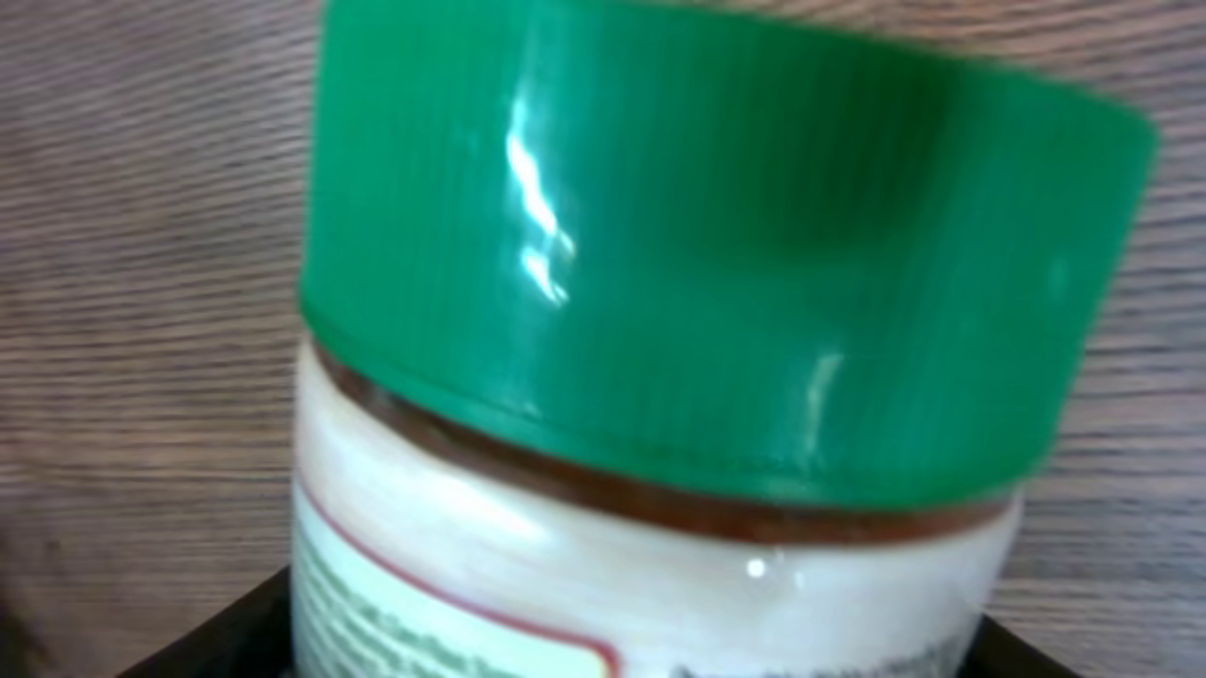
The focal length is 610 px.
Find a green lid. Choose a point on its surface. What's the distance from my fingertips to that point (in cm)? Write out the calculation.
Where the fingertips would meet: at (598, 557), depth ~ 9.5 cm
Green lid: at (718, 242), depth ~ 9.0 cm
Forward = object depth - fingertip depth = 9.0 - 9.5 = -0.5 cm
Right of the fingertips ~ 1.8 cm
Down from the fingertips ~ -4.8 cm
Total distance = sqrt(forward**2 + right**2 + down**2) = sqrt((-0.5)**2 + 1.8**2 + (-4.8)**2) = 5.2 cm
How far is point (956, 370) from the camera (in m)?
0.090
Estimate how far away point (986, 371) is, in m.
0.089
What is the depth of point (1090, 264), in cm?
8.3
